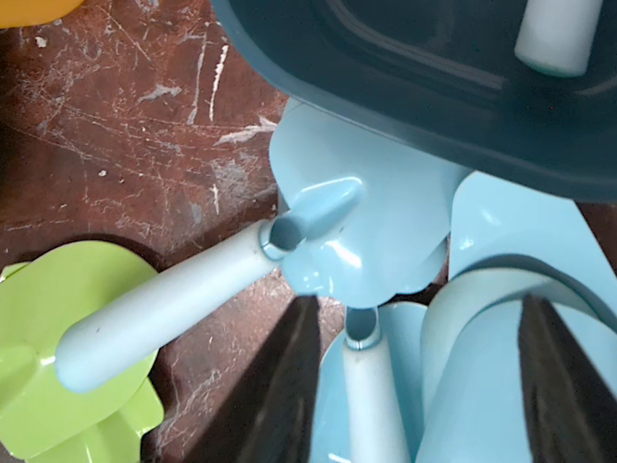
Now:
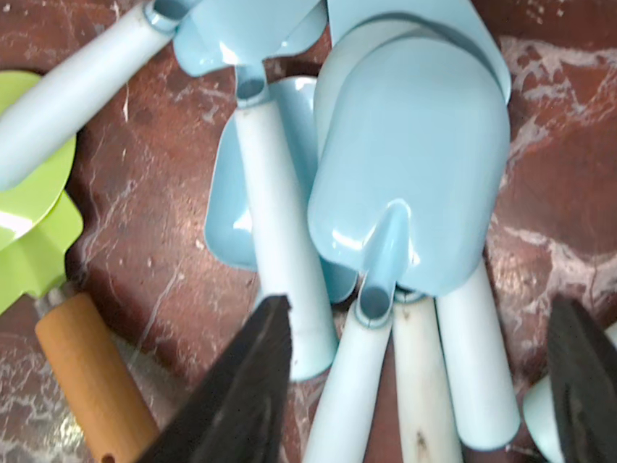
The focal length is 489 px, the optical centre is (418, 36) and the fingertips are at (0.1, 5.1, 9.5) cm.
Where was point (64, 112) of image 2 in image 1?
[162, 326]
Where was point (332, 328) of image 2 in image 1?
out of view
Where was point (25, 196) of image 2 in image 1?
[109, 389]
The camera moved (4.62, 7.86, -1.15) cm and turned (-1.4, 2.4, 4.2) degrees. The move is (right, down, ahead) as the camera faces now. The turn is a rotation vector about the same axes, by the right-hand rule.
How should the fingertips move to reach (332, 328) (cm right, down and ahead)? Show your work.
Same point in image 1: out of view, so can't triangulate
Depth by eye ~ 20.4 cm
Right of the camera ~ -3.6 cm
Down from the camera ~ 11.4 cm
From the fingertips = (right, down, depth) - fingertips = (-3.6, 11.4, 20.4) - (0.1, 5.1, 9.5) = (-3.7, 6.3, 10.9) cm
Is that point where the fingertips would close? no
